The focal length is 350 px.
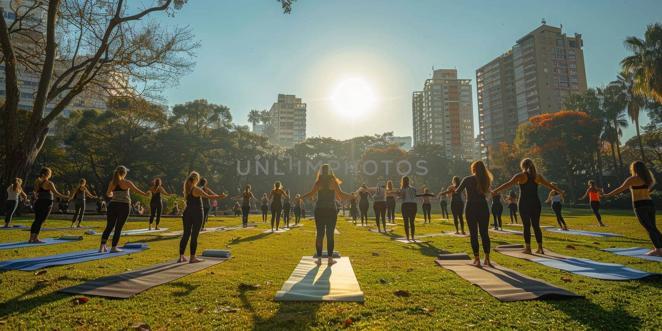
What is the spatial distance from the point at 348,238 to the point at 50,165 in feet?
135

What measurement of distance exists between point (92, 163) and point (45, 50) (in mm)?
27056

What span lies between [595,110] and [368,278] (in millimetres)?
57404

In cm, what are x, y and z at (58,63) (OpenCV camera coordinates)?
(-1455, -543, 1850)

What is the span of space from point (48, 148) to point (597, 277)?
48.0 metres

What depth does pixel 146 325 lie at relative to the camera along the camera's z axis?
346cm

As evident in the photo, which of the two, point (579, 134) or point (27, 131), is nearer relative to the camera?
point (27, 131)

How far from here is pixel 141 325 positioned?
348cm

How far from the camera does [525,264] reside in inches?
273

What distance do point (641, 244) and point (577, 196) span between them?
45.8m

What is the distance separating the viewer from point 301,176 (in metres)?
66.8

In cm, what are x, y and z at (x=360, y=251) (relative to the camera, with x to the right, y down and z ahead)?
(81, 232, 932)

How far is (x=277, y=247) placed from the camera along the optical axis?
1023cm

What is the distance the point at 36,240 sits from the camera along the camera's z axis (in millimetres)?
9555

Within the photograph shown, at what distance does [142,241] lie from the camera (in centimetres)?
1116

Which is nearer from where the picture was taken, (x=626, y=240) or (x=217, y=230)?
(x=626, y=240)

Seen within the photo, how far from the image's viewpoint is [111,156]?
3950 cm

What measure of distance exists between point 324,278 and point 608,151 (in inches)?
2727

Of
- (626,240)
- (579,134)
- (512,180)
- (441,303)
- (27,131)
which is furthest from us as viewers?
(579,134)

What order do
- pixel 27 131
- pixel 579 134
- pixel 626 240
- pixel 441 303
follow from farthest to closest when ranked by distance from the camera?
pixel 579 134 > pixel 27 131 > pixel 626 240 > pixel 441 303

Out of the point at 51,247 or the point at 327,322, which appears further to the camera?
the point at 51,247

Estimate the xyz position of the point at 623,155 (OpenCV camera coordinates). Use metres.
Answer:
(48.09, -1.60, 56.91)

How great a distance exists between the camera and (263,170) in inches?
2319
